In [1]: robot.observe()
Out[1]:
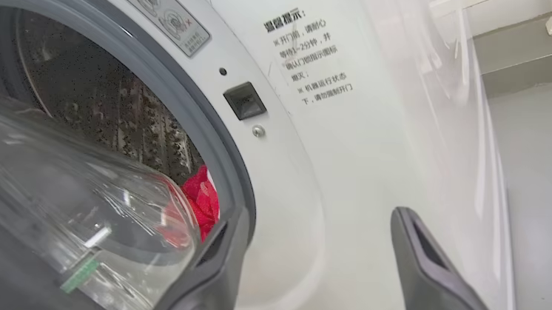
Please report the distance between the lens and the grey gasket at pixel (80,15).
25.4 centimetres
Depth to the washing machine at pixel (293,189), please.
27.8 centimetres
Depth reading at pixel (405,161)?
20.2 centimetres
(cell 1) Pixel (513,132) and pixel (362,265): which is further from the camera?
pixel (513,132)
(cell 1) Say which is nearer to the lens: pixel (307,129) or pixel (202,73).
pixel (307,129)
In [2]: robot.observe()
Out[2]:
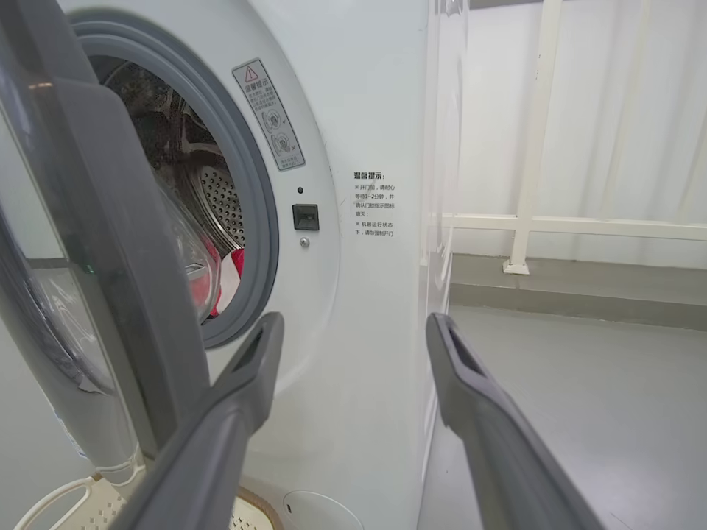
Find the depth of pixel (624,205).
113.3 centimetres
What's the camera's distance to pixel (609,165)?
110.9 centimetres
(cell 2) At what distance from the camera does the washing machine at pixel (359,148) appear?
26.3 centimetres
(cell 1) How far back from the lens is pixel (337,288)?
30.9 centimetres
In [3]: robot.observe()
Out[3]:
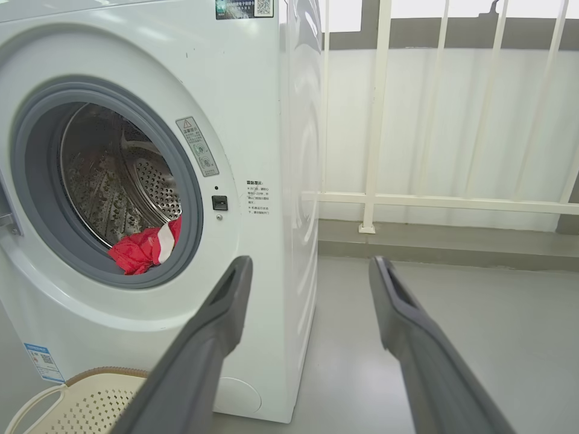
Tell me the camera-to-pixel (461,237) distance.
132.3 centimetres
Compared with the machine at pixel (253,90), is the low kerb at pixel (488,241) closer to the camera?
no
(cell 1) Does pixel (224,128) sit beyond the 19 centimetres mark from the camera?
yes
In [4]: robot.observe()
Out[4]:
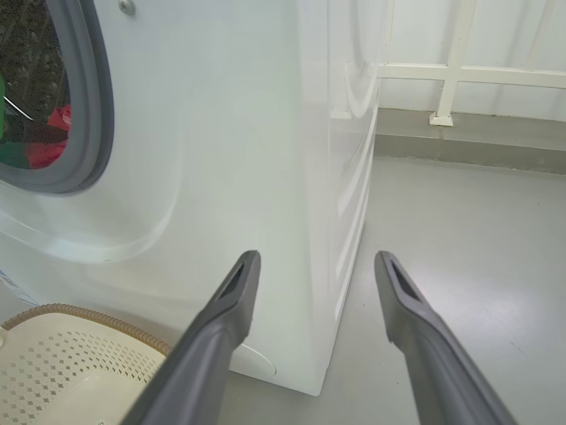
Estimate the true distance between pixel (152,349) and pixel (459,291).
55.3 centimetres
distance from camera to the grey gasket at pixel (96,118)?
22.6 centimetres
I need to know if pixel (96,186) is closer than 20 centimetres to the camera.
no
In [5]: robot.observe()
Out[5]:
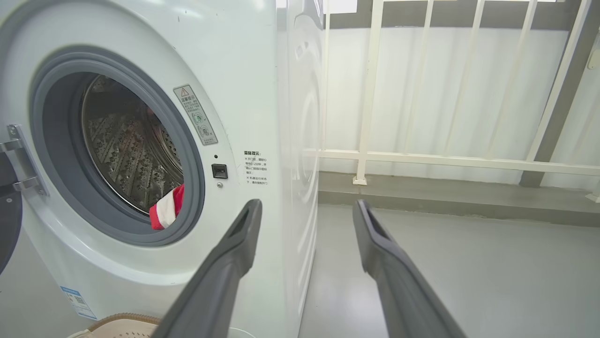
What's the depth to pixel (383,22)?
107.6 centimetres
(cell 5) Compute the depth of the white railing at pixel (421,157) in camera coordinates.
117.8 centimetres
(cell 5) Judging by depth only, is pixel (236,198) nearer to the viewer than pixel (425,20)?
yes
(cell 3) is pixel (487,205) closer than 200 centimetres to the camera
yes
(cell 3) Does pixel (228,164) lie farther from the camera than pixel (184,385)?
yes
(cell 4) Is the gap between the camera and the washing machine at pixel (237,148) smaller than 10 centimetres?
no
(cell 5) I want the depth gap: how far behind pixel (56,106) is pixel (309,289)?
35.5 centimetres
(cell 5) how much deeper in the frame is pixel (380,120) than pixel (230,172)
90.4 centimetres
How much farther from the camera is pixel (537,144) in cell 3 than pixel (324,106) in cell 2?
94.6 centimetres
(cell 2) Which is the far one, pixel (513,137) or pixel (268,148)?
pixel (513,137)
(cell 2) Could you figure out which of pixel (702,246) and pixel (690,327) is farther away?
pixel (702,246)
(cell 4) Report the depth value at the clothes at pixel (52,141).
34.3 centimetres
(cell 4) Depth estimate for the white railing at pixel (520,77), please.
83.0 centimetres
